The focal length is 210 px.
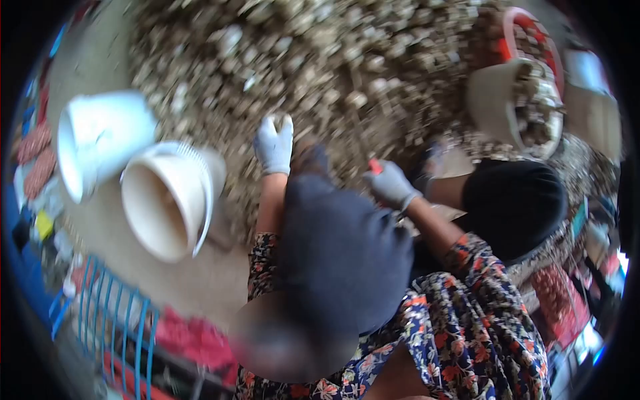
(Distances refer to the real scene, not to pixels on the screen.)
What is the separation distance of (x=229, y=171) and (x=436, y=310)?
63.5 cm

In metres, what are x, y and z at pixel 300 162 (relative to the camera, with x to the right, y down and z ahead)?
(-0.054, -0.120, 0.549)

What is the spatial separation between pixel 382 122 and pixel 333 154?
16.7cm

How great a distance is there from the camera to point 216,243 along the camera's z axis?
75.1cm

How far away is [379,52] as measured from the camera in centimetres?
38.6

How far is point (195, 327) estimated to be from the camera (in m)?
1.151

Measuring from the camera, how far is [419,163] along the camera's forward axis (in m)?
0.507

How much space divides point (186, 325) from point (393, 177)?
68.74 inches

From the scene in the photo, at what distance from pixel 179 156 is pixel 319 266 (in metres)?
0.499

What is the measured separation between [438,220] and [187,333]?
1818 mm

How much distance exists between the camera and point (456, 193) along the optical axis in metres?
0.389

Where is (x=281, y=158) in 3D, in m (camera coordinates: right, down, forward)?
(-0.073, -0.091, 0.371)

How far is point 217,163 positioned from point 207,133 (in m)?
0.106

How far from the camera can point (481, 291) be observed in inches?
8.39

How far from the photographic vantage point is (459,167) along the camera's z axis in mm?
532

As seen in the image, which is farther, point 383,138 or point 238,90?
point 383,138

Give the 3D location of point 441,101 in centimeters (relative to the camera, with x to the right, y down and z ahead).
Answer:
(32.4, -28.3, 42.7)

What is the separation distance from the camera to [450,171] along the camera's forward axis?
541 millimetres

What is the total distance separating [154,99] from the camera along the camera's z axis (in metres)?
0.428
